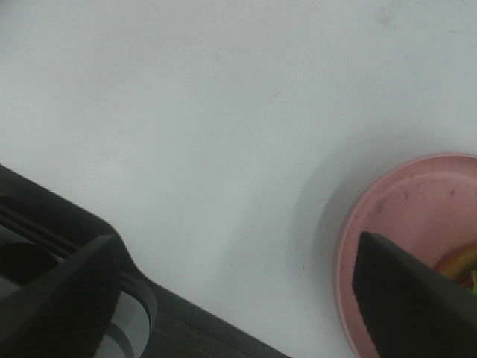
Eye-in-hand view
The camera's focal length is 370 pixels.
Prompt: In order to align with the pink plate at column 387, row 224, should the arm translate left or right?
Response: right

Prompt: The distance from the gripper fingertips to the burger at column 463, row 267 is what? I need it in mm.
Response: 263 mm

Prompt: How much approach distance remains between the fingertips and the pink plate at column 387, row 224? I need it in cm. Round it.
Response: 17 cm

